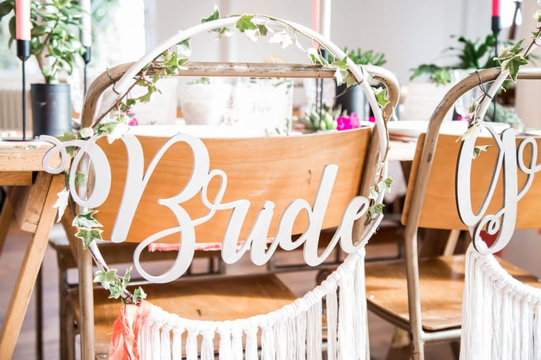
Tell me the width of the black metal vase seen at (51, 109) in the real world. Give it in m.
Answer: About 0.096 meters, judging by the image.
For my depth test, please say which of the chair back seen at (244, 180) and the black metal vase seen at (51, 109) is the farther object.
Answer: The black metal vase is the farther one.
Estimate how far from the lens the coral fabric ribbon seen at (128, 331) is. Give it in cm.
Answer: Its depth is about 119.9 centimeters.
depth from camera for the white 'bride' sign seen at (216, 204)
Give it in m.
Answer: 1.170 meters or so.
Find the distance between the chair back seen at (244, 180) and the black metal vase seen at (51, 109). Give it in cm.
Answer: The distance is about 61.8 centimeters.
